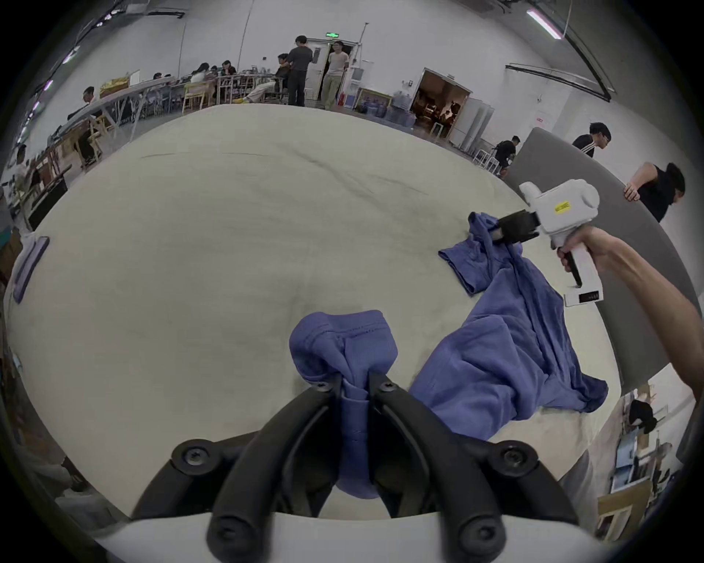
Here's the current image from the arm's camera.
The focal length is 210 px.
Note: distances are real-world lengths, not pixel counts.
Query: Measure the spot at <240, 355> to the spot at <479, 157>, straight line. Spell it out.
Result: Seven hundred nine centimetres
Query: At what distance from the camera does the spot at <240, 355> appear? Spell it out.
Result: Fifteen centimetres
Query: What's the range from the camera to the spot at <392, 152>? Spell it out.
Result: Fifty-eight centimetres
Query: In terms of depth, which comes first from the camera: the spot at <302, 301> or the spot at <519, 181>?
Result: The spot at <302, 301>
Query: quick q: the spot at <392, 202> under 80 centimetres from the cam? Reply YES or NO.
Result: YES
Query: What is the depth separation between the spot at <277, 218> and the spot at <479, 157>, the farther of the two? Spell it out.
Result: Four hundred fifty centimetres
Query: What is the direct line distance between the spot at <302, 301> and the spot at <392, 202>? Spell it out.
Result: Twenty-five centimetres
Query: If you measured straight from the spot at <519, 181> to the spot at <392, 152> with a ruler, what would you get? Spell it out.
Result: One hundred four centimetres
